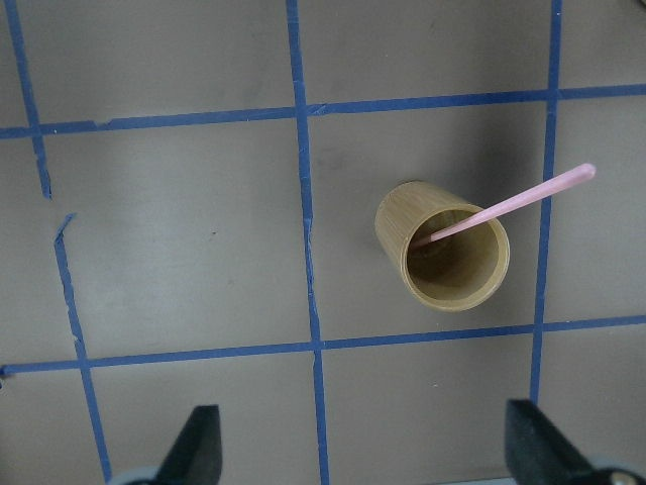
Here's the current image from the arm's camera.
Prompt: closer one? pixel (465, 368) / pixel (210, 429)
Response: Looks like pixel (210, 429).

Prompt: Give the depth of the cylinder seen at (444, 253) relative to the camera. (in cm) A rough figure will do.
Response: Somewhere near 45 cm.

Prompt: Looking at this photo, what's the depth of pixel (579, 303)? (in cm) A rough figure will do.
Response: Approximately 50 cm.

Prompt: how far is pixel (307, 398) from pixel (153, 135) in real life
(in cm) A rough figure will do.
Response: approx 32 cm

Prompt: Check whether the distance from the camera to pixel (307, 398) is below 36 cm.
Response: No

Prompt: From where this photo was taken, how far away is pixel (153, 135)? (in cm) A rough figure will do.
Response: Pixel (153, 135) sits about 44 cm away.

Prompt: Taking depth into account, what's the distance between pixel (210, 429) and the cylinder seen at (444, 253)? (in cm) A rough figure will do.
Response: roughly 35 cm

Prompt: What's the range from the camera to pixel (149, 263)? (in cm) A rough figure will do.
Response: It's roughly 47 cm from the lens.

